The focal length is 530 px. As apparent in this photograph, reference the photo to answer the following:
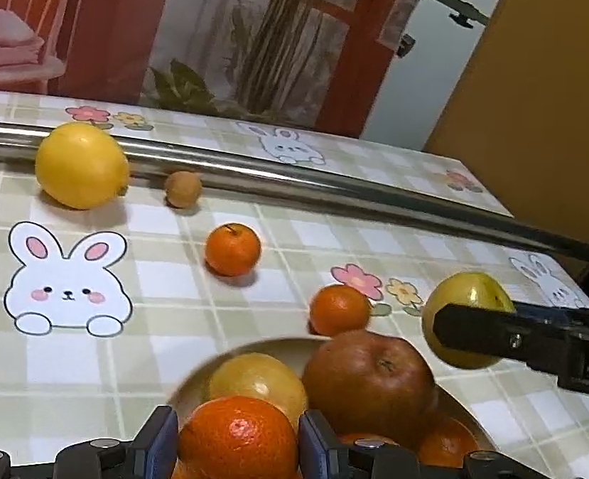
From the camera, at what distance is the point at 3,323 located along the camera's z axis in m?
0.230

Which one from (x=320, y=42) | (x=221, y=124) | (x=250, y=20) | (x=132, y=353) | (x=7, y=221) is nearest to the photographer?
(x=132, y=353)

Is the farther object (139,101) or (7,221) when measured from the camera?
(139,101)

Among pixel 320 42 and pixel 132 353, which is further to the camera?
pixel 320 42

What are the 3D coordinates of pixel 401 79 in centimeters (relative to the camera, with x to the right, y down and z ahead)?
(24.5, -36.0, 113.9)

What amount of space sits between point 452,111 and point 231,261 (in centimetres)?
54.1

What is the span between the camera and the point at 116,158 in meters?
0.318

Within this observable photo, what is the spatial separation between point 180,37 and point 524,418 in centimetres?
60.6

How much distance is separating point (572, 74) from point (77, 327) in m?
0.677

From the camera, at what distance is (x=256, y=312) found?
1.031 ft

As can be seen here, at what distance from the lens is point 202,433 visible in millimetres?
130

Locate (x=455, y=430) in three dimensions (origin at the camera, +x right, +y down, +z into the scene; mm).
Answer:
(80, 90, 237)

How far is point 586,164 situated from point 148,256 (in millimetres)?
615

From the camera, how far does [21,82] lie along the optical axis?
60.0 centimetres

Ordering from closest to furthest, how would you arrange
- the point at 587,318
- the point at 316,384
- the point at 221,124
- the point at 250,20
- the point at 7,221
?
the point at 587,318 < the point at 316,384 < the point at 7,221 < the point at 221,124 < the point at 250,20

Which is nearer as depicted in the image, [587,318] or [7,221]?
[587,318]

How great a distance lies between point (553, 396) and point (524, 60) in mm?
485

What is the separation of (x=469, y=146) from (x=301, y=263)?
1.536ft

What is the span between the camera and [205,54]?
69.9 centimetres

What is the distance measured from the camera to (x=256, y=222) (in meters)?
0.396

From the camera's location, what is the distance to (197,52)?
0.692 metres

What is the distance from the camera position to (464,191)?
25.15 inches

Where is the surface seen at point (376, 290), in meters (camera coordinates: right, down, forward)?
(0.061, 0.036, 0.384)
